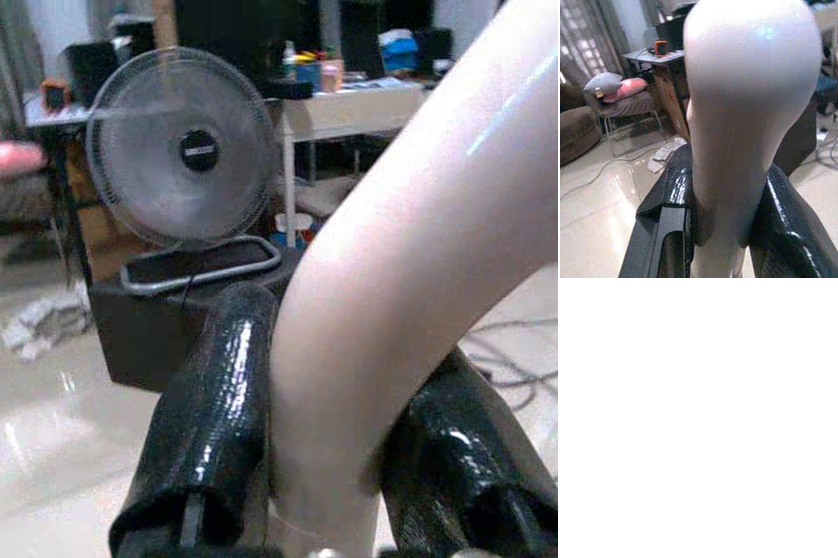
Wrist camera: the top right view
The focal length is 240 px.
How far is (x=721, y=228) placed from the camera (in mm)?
66

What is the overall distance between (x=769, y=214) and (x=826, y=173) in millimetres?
1187

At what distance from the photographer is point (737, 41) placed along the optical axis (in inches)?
2.12

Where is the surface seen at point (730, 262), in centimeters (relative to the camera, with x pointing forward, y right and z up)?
(8.1, 1.1, -4.2)

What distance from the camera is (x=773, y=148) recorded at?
0.058m

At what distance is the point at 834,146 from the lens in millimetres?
1236

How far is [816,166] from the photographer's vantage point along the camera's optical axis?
1144 mm

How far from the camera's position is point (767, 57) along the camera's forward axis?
0.054 metres

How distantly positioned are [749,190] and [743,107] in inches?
0.80

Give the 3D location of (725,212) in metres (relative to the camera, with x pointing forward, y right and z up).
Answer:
(0.062, 0.007, -0.019)

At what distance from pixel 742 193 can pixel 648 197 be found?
27mm

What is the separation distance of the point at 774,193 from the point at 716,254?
0.028 meters

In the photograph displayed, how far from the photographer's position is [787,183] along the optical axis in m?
0.072

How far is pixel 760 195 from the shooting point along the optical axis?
64 millimetres

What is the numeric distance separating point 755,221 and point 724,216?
1.2 cm

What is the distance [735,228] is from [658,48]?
4.251 ft

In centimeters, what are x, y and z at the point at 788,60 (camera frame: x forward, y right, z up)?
(5.5, 2.1, 1.8)

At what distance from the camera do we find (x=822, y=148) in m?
1.247
